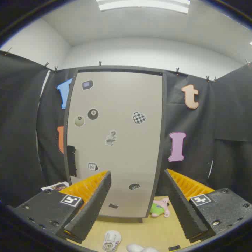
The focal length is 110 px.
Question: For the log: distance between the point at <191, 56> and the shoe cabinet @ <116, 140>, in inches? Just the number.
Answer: 65.8

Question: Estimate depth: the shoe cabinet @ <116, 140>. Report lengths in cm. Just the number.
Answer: 40.8

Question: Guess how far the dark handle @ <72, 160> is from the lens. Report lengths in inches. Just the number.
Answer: 16.4

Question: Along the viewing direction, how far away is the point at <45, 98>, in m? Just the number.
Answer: 1.030

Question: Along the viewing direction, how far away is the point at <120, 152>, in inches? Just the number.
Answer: 16.0

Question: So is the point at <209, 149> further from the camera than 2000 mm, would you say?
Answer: No.

